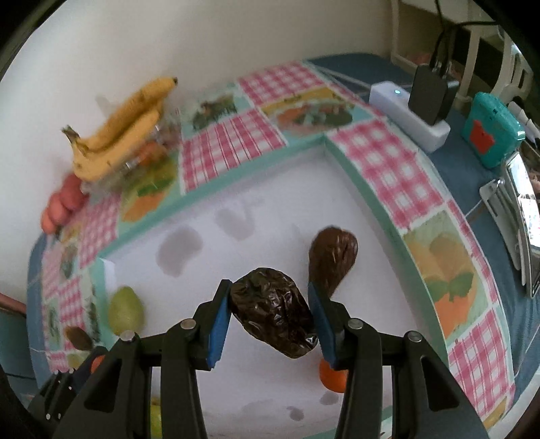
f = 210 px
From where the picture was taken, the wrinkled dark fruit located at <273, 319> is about 90 mm away.
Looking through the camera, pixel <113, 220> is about 244 mm away.
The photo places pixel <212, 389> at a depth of 139 mm.
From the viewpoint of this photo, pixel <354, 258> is 140 mm away.
